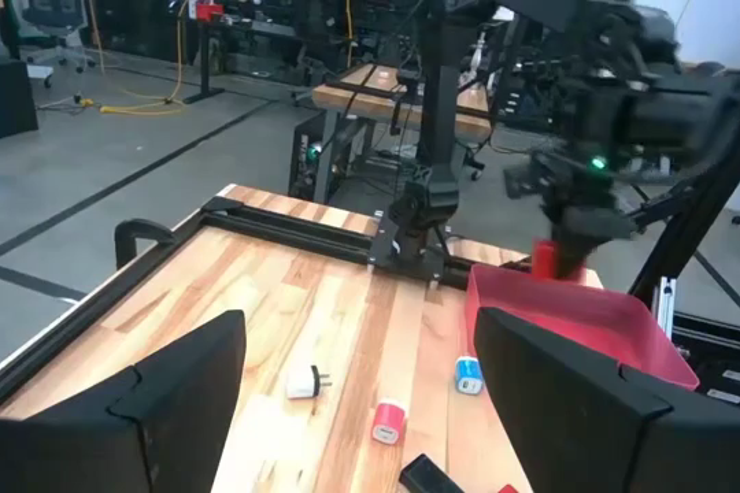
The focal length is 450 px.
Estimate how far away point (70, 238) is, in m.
2.359
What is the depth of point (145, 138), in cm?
379.4
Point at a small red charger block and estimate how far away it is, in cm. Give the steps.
Pixel: (388, 422)
Opposite edges: (383, 443), (393, 402)
Size in pixels = √((393 − 383)² + (443 − 402)²) = 42 px
Physical size ≈ 4.4 cm
Depth = focal length × physical size ÷ size in pixels = 450 × 4.4 ÷ 42 = 47.1 cm
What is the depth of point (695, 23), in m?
3.447
